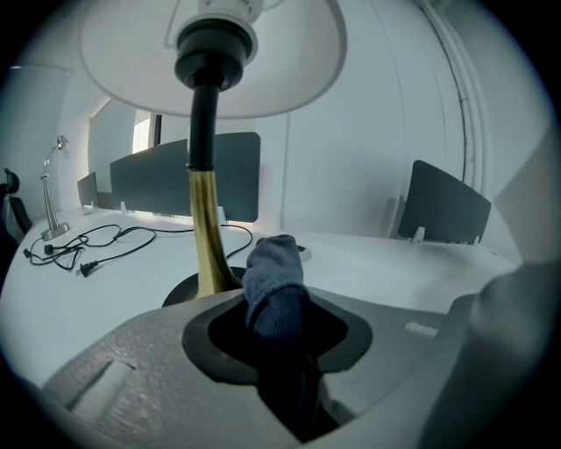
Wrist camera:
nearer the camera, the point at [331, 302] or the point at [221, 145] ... The point at [331, 302]
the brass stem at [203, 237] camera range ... 82 mm
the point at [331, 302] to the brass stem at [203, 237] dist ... 94 mm
